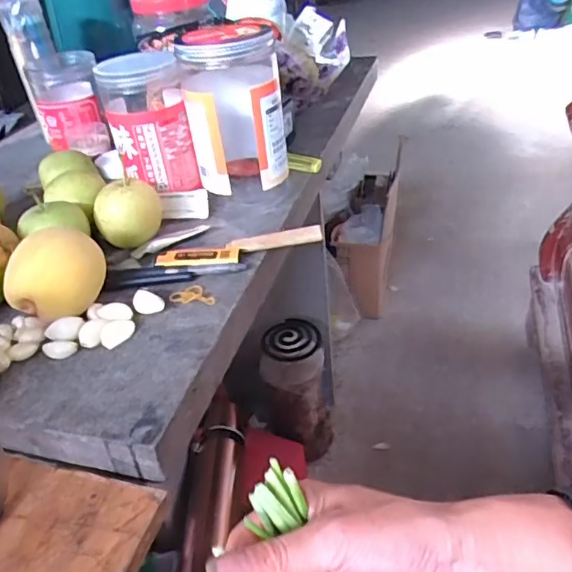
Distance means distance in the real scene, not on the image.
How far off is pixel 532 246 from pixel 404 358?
25.79 inches

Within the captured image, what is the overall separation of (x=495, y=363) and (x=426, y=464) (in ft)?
1.023

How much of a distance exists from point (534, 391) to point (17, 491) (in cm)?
102.1

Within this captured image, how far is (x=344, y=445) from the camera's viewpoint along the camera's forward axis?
1.043 meters

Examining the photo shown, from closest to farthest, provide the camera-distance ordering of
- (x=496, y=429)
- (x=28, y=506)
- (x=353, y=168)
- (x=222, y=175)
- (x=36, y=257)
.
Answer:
1. (x=28, y=506)
2. (x=36, y=257)
3. (x=222, y=175)
4. (x=496, y=429)
5. (x=353, y=168)

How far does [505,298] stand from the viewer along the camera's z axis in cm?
144.0

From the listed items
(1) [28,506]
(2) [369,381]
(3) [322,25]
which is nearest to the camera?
(1) [28,506]

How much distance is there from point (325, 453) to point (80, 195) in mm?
683

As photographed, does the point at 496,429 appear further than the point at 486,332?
No

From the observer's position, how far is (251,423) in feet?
3.461

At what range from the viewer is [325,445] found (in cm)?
102.4

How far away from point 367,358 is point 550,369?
415 mm

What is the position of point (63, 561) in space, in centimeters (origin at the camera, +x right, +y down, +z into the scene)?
(-13.0, 16.0, 32.2)

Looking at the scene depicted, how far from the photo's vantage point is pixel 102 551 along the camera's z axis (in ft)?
1.068

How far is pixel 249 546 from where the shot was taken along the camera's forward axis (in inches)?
10.36

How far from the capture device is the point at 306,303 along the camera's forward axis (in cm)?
99.0

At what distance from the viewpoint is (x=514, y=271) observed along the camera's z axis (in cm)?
157.0

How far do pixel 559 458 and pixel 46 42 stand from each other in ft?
3.093

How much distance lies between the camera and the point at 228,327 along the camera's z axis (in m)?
0.454

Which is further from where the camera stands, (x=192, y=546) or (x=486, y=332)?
(x=486, y=332)

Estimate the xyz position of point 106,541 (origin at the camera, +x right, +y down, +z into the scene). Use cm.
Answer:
(-10.7, 15.2, 33.0)

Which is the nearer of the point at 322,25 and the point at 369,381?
the point at 322,25

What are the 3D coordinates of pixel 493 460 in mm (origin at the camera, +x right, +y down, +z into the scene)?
(382, 321, 1018)
